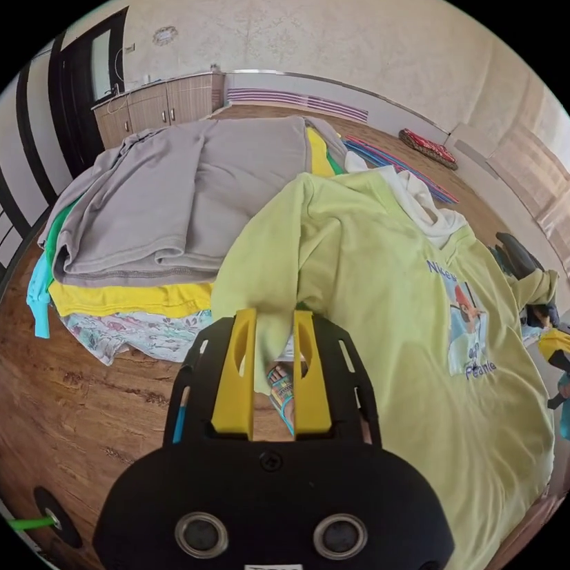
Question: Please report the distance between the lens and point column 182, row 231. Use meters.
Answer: 0.225 meters

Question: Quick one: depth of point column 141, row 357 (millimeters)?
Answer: 750 millimeters

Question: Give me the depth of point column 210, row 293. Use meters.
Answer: 0.234 meters

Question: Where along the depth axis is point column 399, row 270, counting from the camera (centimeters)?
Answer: 24.0 centimeters

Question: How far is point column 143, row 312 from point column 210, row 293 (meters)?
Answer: 0.136 meters

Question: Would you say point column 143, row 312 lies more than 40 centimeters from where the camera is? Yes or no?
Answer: no

